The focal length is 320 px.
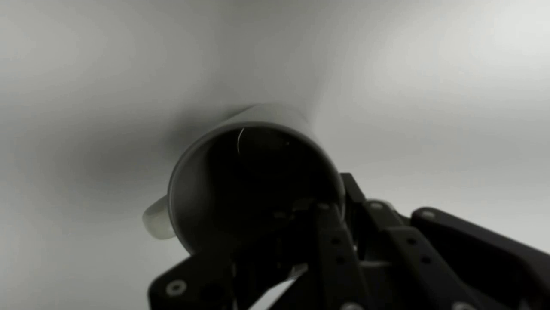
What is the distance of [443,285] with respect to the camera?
7.7 cm

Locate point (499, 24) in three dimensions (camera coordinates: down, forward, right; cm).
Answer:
(-10.1, 24.1, 16.9)

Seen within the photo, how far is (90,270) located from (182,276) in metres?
0.26

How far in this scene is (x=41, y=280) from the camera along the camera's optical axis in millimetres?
295

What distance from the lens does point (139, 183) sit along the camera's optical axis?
269 mm

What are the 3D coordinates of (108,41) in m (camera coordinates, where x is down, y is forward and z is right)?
(-0.086, 0.235, -0.126)

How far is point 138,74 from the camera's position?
24.3 centimetres

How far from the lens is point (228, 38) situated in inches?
9.35

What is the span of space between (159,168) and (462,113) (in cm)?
25.6

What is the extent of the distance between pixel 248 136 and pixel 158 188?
9.0 centimetres

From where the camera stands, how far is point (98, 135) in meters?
0.26

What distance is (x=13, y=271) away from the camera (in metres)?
0.29

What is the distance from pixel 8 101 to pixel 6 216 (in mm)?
103

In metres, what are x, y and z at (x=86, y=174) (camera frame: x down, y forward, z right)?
(0.015, 0.265, -0.160)

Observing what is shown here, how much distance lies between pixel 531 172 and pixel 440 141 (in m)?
0.09

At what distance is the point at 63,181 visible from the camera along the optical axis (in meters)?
0.27

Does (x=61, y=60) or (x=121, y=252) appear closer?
(x=61, y=60)

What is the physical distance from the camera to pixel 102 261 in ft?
0.95

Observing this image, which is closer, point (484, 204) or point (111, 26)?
point (111, 26)

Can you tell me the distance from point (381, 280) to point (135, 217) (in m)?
0.24
